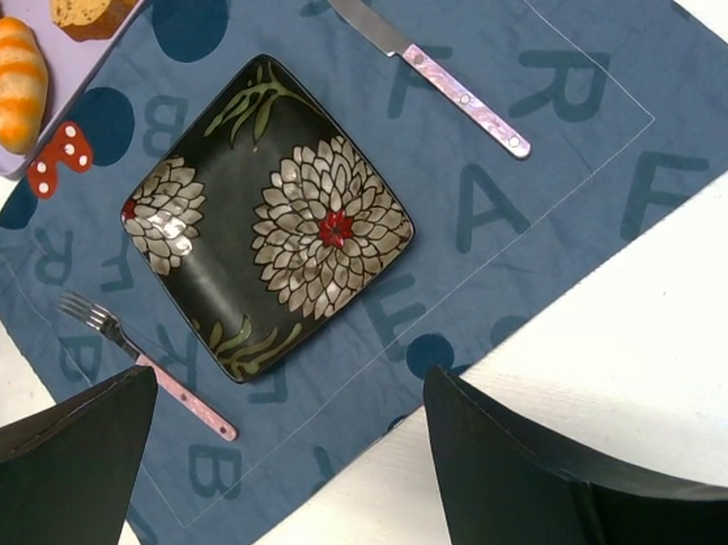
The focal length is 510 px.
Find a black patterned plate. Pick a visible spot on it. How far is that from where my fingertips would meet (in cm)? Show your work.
Where the fingertips would meet: pixel (288, 378), depth ≈ 14.9 cm
Black patterned plate: pixel (264, 221), depth ≈ 41.1 cm
Ahead = object depth - fingertip depth = 41.1 - 14.9 = 26.2 cm
Right of the fingertips ≈ -3.0 cm
Down from the fingertips ≈ -9.7 cm
Total distance = sqrt(ahead^2 + right^2 + down^2) = sqrt(26.2^2 + (-3.0)^2 + (-9.7)^2) = 28.1 cm
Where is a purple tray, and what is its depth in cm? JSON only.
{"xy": [72, 59], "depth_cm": 48.6}
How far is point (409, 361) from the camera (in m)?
0.377
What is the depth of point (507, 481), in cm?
9.3
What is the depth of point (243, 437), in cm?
43.5
